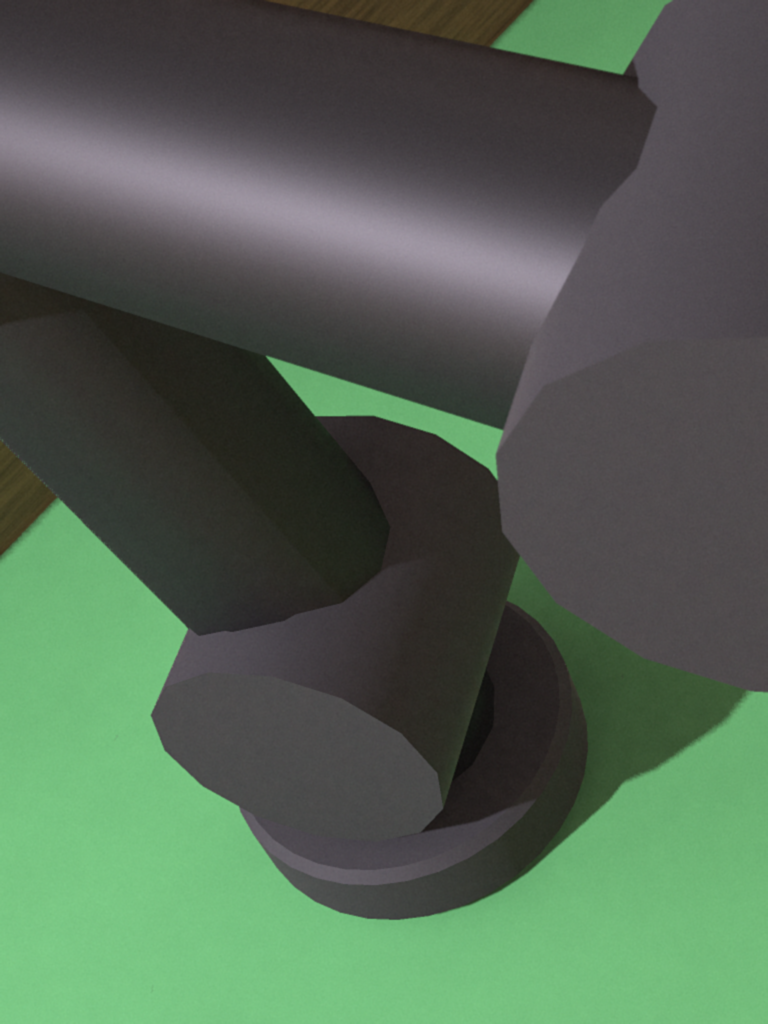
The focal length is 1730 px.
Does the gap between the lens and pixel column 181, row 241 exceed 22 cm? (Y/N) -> Y
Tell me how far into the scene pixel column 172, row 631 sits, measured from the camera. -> 80.7 cm
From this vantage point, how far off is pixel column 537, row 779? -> 64.8 cm
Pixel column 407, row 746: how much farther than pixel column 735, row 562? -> 23.8 cm
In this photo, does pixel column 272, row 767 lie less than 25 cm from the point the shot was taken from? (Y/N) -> N
